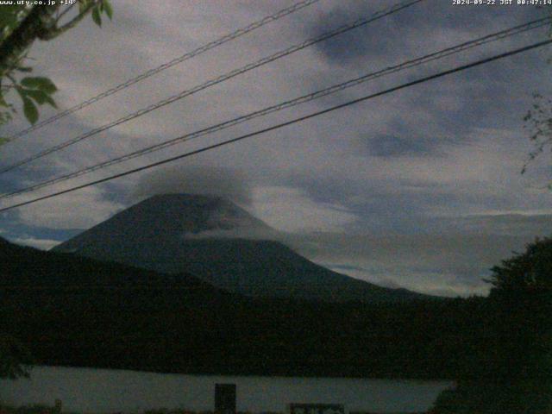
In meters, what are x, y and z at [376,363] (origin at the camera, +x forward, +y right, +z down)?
(18.17, 2.65, 4.13)

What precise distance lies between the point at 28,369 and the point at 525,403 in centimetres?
1547

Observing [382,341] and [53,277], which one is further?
[53,277]

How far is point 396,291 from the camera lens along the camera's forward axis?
81.9 feet

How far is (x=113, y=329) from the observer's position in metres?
22.1

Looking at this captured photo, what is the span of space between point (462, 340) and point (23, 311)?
15.2 meters

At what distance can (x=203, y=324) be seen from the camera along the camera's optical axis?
20.8m

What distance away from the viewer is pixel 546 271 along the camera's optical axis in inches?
566

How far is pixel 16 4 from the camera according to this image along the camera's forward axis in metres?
3.65

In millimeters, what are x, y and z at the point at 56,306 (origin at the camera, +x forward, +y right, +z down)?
(23734, -7567, 3434)

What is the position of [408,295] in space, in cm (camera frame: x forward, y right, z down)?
(2522, 485, 324)

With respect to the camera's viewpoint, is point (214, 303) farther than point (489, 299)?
Yes

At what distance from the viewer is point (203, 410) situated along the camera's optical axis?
1917 centimetres

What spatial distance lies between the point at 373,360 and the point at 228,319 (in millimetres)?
4710

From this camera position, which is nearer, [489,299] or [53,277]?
[489,299]

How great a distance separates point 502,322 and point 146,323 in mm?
11399

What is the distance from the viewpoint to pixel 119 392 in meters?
20.2

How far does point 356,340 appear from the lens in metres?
18.8

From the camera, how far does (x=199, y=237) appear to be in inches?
2009

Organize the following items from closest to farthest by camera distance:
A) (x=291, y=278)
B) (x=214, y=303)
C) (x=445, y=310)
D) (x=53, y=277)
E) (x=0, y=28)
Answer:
(x=0, y=28) → (x=445, y=310) → (x=214, y=303) → (x=53, y=277) → (x=291, y=278)

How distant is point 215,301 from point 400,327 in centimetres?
612

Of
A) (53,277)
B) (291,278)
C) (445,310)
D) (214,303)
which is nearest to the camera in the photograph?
(445,310)

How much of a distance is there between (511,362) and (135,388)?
1084cm
